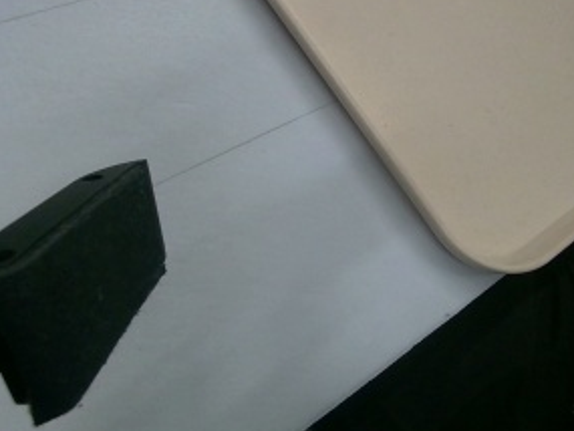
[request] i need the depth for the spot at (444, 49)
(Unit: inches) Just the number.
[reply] 8.5
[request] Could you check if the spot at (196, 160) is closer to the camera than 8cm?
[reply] No
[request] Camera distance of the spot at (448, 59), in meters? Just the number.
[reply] 0.213
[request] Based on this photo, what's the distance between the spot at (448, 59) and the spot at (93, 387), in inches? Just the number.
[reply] 8.2
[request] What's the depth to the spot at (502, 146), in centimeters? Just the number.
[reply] 20.0
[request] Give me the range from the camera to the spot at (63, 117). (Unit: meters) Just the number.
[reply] 0.181
